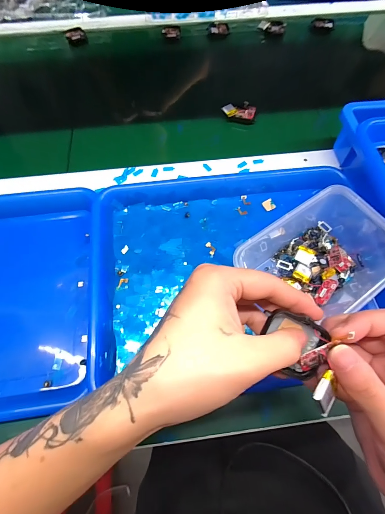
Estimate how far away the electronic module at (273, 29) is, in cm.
54.1
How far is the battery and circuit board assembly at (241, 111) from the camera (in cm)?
43.0
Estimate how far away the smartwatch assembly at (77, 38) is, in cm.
53.0
